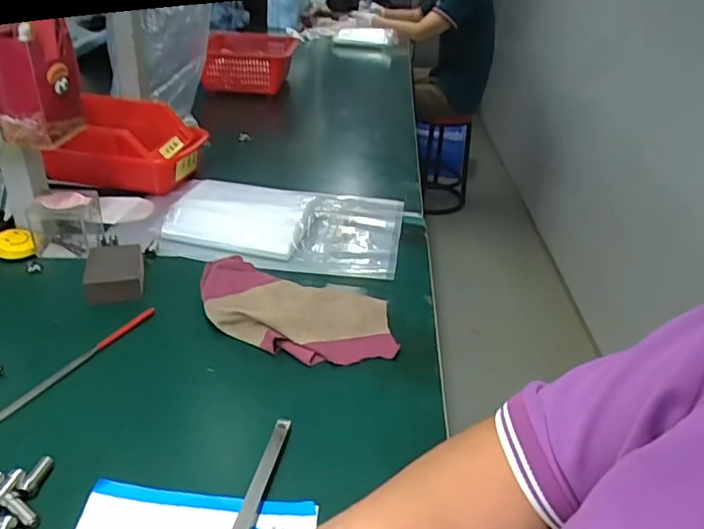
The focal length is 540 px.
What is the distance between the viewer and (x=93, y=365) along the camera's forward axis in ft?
1.443

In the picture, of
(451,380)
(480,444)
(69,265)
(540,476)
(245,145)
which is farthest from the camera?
(451,380)

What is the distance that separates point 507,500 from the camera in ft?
0.981

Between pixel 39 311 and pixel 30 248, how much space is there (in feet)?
0.331

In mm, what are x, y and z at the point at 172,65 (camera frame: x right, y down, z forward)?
(-331, -367, 998)

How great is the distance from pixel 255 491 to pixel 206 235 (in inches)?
13.23

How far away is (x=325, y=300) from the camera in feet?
1.606

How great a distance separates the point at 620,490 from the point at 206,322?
1.204 ft

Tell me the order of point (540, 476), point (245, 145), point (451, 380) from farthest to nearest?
point (451, 380) > point (245, 145) > point (540, 476)

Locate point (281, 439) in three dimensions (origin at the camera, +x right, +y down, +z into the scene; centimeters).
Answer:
(-5.0, 12.3, 38.0)

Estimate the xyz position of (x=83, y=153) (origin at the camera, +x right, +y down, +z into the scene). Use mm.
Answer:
(-357, -147, 720)

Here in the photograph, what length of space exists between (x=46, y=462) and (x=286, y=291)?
0.218 metres

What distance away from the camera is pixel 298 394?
43.5cm

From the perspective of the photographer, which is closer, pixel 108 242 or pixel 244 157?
pixel 108 242

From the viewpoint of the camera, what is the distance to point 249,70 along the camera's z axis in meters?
1.259

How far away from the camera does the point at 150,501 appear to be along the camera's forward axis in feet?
1.112

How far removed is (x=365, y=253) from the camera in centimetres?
63.1

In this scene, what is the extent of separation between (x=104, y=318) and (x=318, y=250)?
223 mm

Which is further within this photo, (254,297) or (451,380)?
(451,380)

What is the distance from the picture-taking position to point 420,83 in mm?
2099

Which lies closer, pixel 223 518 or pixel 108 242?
pixel 223 518

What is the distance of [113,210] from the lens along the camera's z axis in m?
0.715

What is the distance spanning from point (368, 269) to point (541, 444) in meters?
0.315
